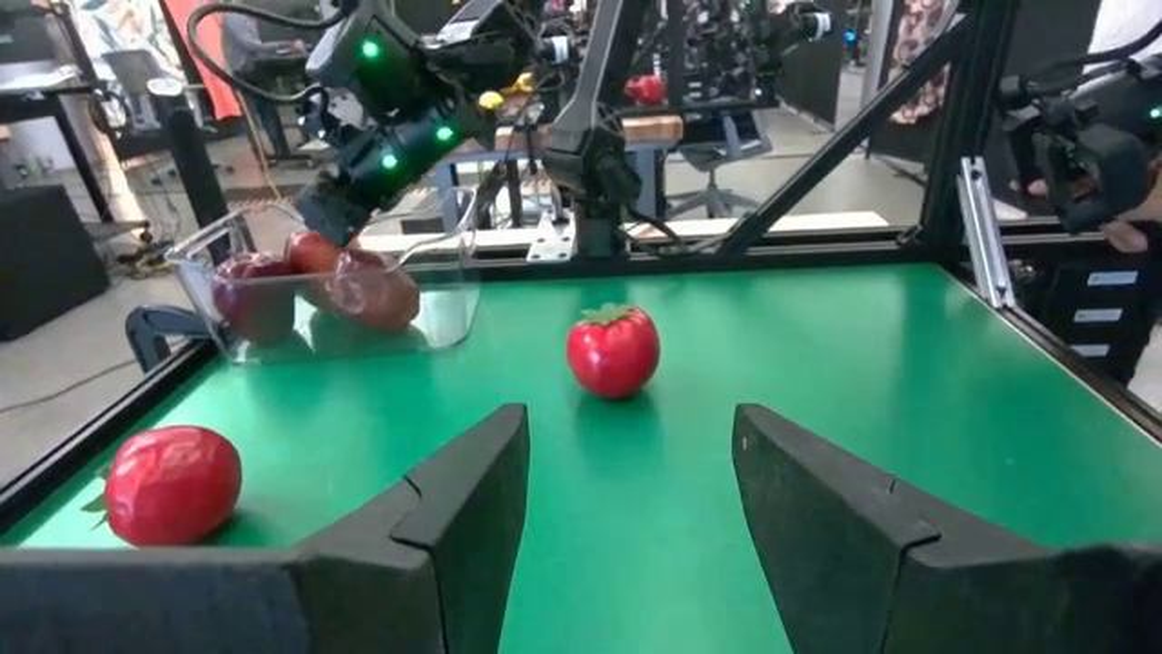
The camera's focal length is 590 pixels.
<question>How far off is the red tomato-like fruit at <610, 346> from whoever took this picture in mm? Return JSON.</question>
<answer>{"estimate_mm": 415}</answer>
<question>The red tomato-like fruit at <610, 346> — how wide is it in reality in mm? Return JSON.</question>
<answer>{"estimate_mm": 67}</answer>
